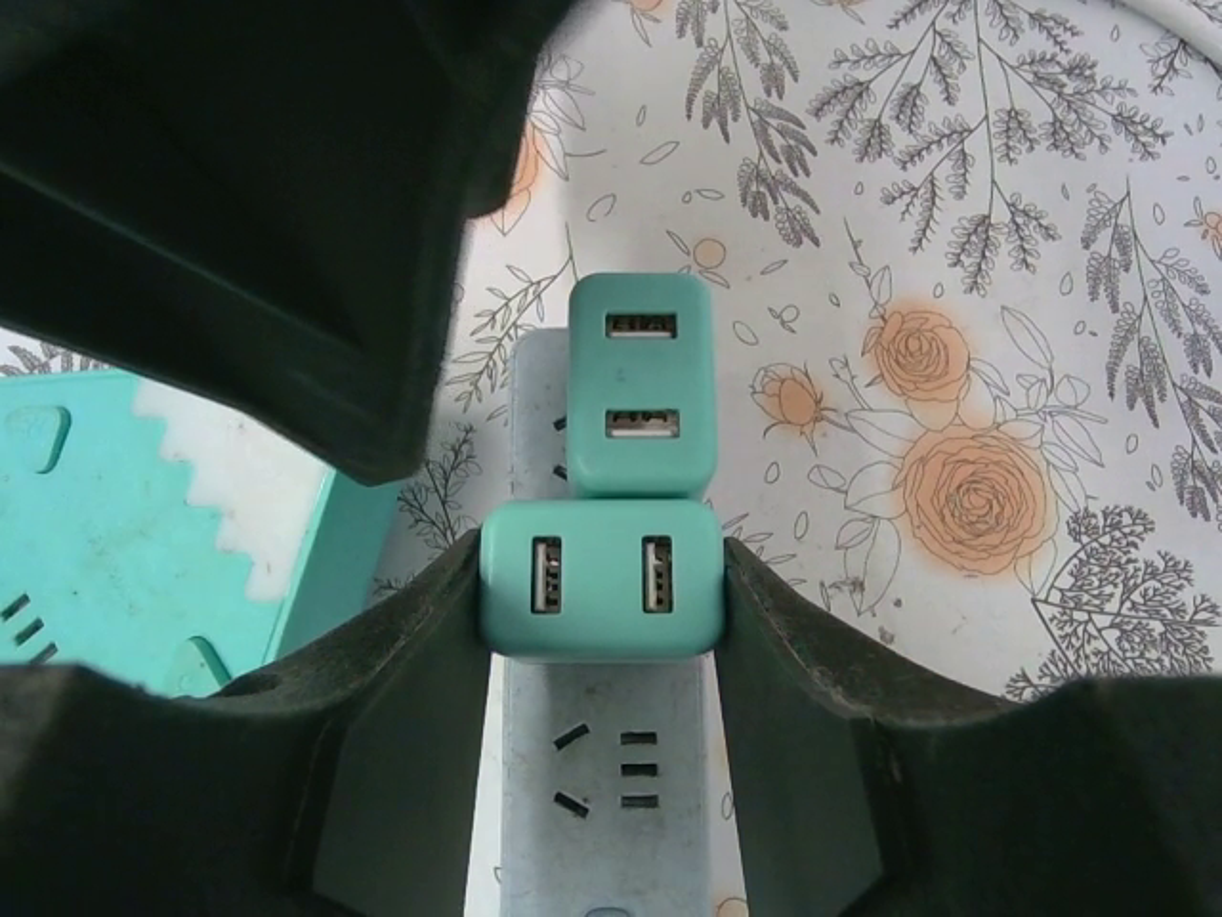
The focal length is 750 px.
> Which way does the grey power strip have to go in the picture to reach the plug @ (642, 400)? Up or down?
up
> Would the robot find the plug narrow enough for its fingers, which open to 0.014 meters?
no
